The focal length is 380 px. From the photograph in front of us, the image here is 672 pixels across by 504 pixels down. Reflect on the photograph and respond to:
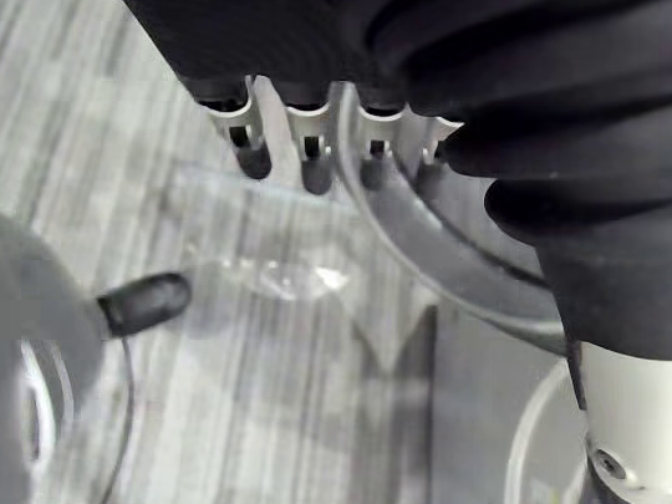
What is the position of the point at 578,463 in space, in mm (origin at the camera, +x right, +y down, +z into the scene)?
(236, 206, 357)

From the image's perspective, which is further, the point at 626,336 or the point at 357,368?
the point at 357,368

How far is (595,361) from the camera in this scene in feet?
0.380

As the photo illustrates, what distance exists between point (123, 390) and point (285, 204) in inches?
13.68

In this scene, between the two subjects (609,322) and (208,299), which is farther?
(208,299)

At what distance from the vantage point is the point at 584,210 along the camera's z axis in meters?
0.060

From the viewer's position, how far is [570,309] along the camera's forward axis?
108mm

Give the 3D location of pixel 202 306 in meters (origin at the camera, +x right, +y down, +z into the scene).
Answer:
(-0.195, 0.080, 0.558)

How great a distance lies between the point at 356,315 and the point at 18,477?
1.540ft

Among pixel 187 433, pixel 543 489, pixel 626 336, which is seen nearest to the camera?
pixel 626 336

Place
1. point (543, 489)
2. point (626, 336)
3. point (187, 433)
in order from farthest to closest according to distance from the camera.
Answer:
point (187, 433) → point (543, 489) → point (626, 336)

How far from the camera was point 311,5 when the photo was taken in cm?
6.4

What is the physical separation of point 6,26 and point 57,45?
7.4 cm

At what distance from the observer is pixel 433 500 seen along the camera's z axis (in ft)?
1.881

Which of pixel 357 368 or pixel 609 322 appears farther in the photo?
pixel 357 368

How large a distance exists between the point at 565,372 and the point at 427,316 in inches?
11.31

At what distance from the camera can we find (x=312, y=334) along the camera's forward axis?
1.946 ft

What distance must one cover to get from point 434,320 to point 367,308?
0.125 meters

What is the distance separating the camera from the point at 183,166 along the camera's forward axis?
59.2 centimetres

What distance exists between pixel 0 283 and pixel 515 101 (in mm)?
255

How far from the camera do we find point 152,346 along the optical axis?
530mm

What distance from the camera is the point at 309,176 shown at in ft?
0.668

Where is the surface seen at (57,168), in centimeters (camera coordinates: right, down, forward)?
(-39.4, -11.8, 54.8)
